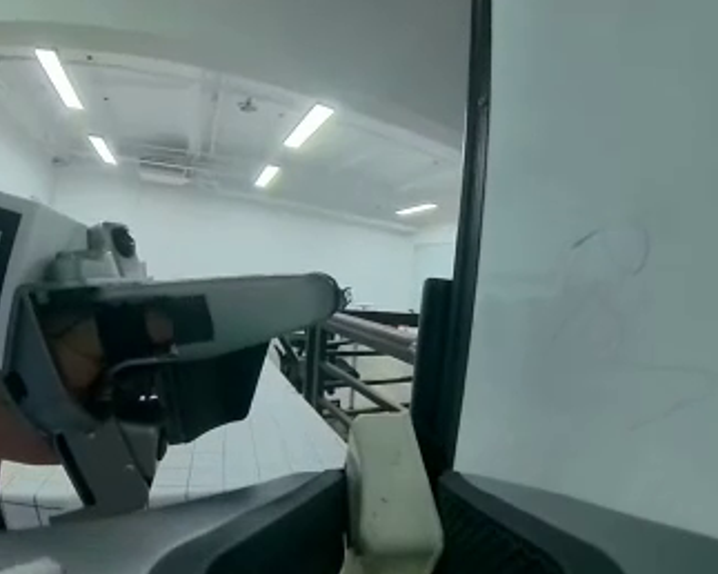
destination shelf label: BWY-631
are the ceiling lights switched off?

no, they're on

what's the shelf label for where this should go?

BWY-631

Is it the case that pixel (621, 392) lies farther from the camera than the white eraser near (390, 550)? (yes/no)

Yes.

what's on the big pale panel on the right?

faint curved smudges or lines

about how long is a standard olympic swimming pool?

an olympic swimming pool is 50 metres long.

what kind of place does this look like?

a white indoor room, like a lab or workshop

